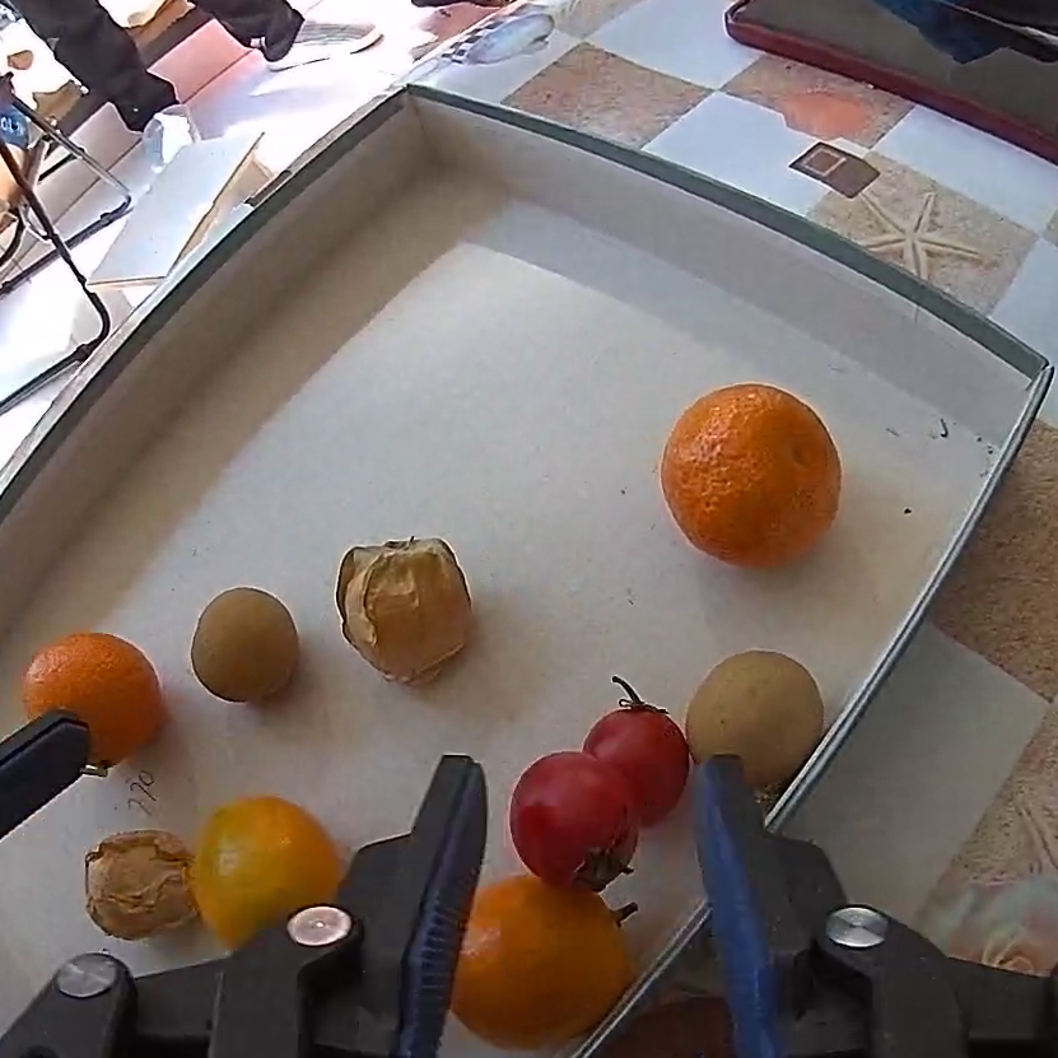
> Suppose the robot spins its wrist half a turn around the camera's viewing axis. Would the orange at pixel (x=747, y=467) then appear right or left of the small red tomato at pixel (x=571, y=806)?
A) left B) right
A
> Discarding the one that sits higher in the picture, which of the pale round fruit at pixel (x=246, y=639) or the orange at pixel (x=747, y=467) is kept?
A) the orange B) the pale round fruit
B
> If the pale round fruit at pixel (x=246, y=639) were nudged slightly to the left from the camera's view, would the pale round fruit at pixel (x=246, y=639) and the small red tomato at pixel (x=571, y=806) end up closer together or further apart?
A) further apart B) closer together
A
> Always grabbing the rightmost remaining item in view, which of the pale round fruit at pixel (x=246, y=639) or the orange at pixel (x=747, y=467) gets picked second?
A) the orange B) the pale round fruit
B
